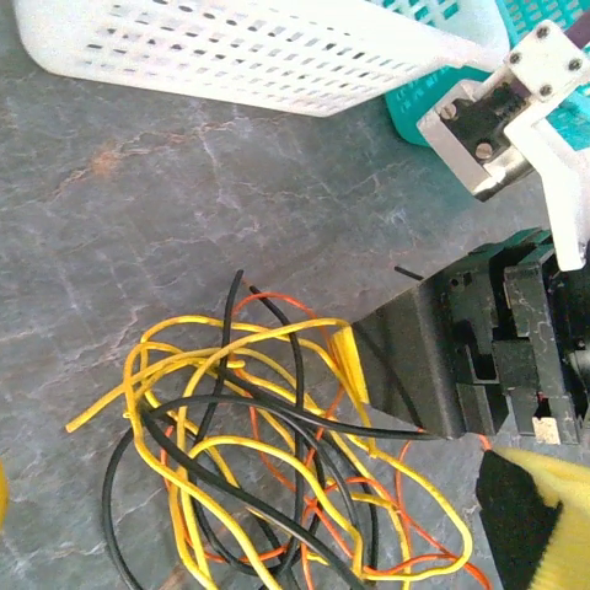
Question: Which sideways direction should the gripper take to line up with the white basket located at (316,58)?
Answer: Right.

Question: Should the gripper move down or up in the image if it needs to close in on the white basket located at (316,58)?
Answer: Up.

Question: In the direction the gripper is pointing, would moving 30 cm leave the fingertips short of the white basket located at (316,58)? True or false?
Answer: False.

